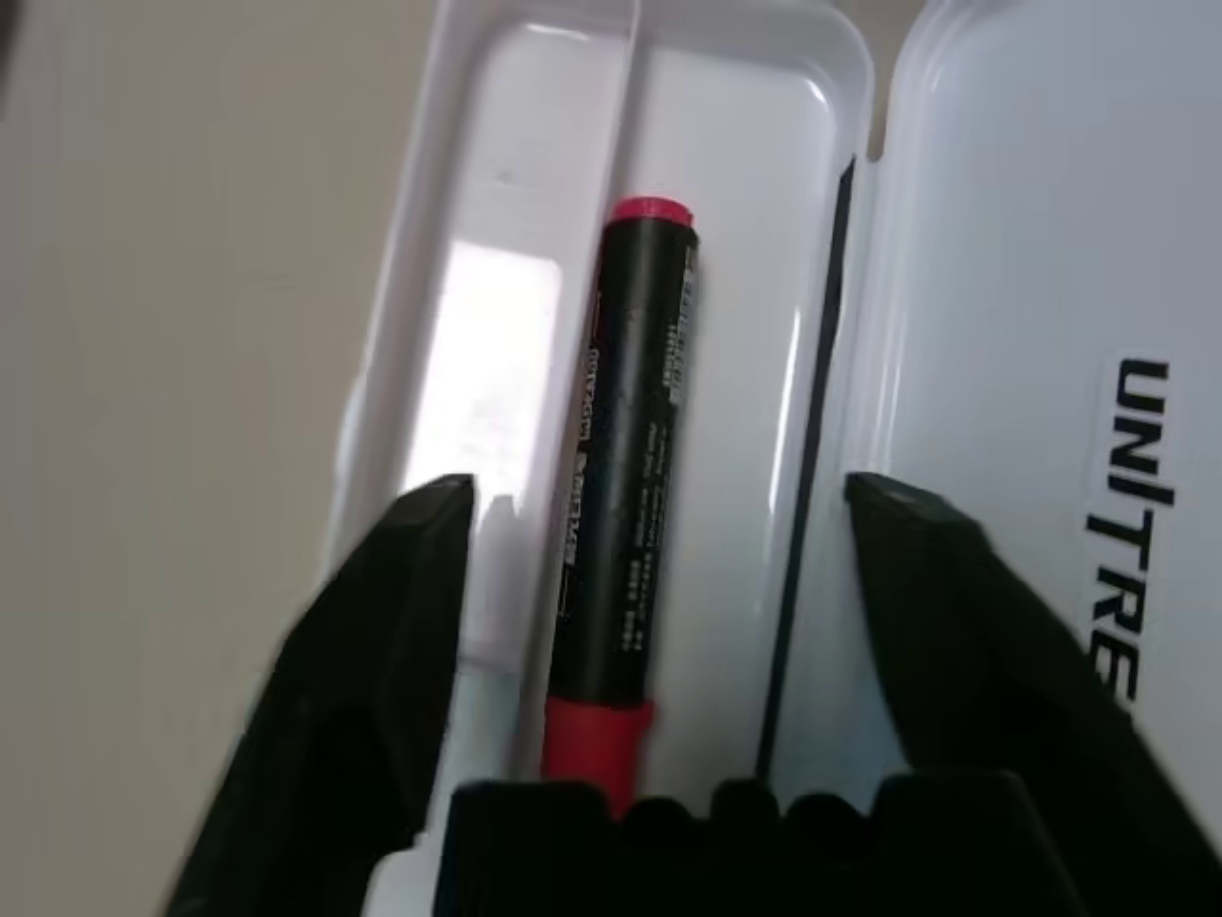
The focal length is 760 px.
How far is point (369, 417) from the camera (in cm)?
15.4
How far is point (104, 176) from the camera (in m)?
0.16
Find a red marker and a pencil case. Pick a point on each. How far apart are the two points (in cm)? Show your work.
Red marker: pixel (627, 518), depth ≈ 13.7 cm
Pencil case: pixel (745, 249), depth ≈ 15.3 cm
Gap in the image plane ≈ 5.9 cm
Depth gap = 15.3 - 13.7 = 1.6 cm
Total distance = √(gap in the image plane² + depth gap²) = √(5.9² + 1.6²) = 6.1 cm
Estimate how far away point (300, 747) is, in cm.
7.1
